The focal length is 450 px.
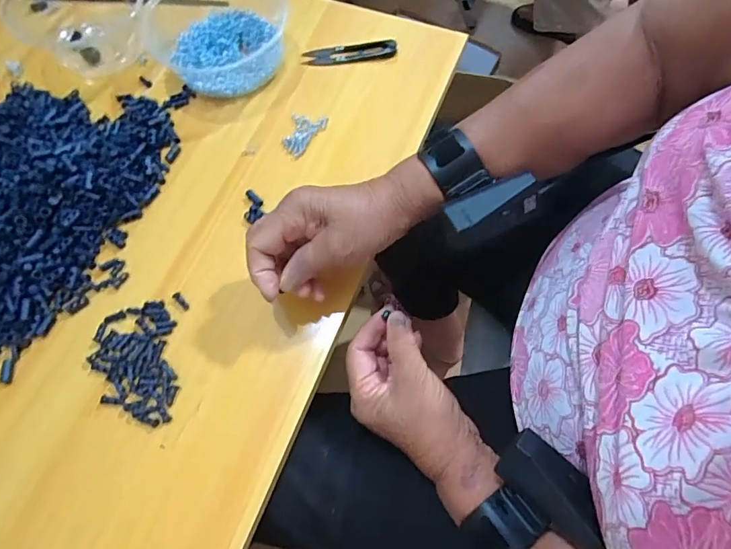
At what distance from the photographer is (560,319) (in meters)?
0.305

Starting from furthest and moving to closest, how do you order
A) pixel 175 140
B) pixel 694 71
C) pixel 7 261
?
pixel 175 140
pixel 7 261
pixel 694 71

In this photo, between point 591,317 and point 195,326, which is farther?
point 195,326

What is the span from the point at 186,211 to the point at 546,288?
0.331 m

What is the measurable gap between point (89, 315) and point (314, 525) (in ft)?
0.841

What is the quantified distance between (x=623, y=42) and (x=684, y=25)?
35 mm

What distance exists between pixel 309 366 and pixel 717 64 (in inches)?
13.28

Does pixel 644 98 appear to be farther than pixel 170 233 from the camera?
No

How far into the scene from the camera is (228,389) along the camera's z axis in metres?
0.370

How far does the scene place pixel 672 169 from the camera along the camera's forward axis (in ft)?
0.739

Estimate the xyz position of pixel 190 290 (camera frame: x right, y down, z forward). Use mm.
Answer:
(-150, 14, 404)

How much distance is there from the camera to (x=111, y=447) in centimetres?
35.8

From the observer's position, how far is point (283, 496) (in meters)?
0.347

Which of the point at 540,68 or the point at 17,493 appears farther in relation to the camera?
the point at 17,493

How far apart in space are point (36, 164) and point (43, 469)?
0.862ft

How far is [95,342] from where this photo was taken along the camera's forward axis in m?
0.394

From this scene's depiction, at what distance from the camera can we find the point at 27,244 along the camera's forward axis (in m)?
0.404

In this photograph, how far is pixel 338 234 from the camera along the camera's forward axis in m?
0.325

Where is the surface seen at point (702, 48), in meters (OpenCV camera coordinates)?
(0.197, -0.132, 0.246)

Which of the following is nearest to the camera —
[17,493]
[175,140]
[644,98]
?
[644,98]

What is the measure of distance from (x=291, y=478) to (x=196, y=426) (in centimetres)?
8.4

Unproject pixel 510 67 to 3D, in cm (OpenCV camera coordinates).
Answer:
(39.3, -55.3, 117.4)

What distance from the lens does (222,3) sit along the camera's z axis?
1.739 feet
